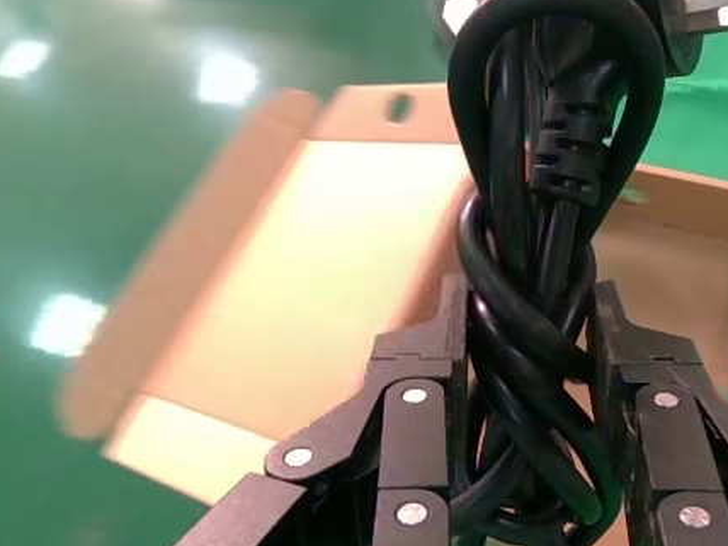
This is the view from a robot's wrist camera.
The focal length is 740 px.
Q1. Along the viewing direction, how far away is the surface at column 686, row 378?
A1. The camera is 11.7 cm from the surface at column 686, row 378.

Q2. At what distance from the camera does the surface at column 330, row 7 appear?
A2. It's about 63.6 cm away.

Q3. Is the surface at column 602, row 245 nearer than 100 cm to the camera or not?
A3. yes

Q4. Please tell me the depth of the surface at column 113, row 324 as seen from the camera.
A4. Estimated at 53.1 cm.

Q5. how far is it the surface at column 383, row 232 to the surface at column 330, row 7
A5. About 23.8 cm apart.

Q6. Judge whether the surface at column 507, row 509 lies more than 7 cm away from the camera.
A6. yes

